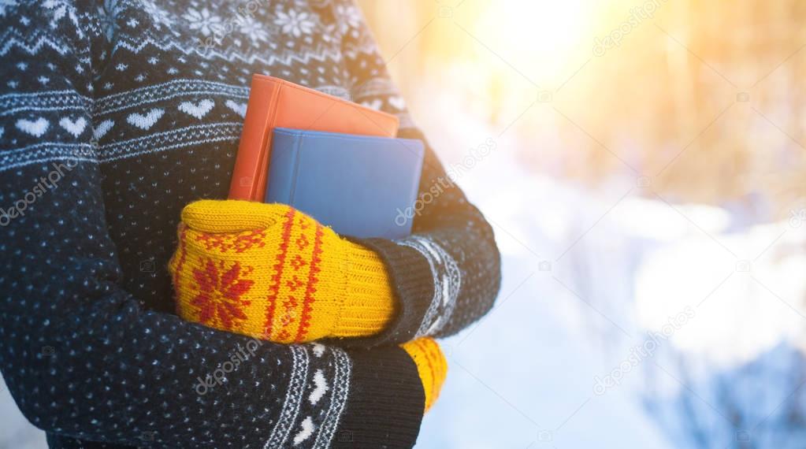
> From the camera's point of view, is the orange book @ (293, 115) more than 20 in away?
yes
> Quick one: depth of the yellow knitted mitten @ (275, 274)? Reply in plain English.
I'd estimate 26.0 in.
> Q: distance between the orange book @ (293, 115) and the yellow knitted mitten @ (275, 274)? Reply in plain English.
Around 6.3 in.
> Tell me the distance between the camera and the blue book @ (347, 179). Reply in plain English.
30.8 in from the camera.
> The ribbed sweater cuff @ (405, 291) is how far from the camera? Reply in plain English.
Its depth is about 28.5 in.
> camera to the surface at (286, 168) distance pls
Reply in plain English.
28.9 in or so.
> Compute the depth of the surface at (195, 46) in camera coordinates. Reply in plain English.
Its depth is about 30.6 in.
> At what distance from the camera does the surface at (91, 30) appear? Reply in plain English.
Its depth is about 27.6 in.
